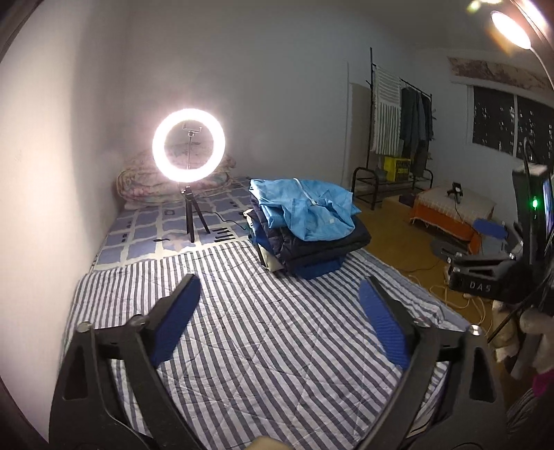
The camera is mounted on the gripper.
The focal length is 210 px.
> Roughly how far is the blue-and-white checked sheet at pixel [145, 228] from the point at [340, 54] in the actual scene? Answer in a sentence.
The blue-and-white checked sheet at pixel [145, 228] and the point at [340, 54] are 251.5 cm apart.
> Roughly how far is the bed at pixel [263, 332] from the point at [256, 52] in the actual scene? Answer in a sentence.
The bed at pixel [263, 332] and the point at [256, 52] are 203.0 cm apart.
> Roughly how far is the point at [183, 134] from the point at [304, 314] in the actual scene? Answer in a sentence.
The point at [183, 134] and the point at [304, 314] are 70.5 cm apart.
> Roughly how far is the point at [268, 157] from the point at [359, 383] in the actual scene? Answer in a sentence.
The point at [268, 157] and the point at [359, 383] are 184.4 cm apart.
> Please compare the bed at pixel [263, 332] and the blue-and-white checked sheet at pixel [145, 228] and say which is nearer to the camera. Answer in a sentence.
Of the bed at pixel [263, 332] and the blue-and-white checked sheet at pixel [145, 228], the lower depth value goes to the bed.
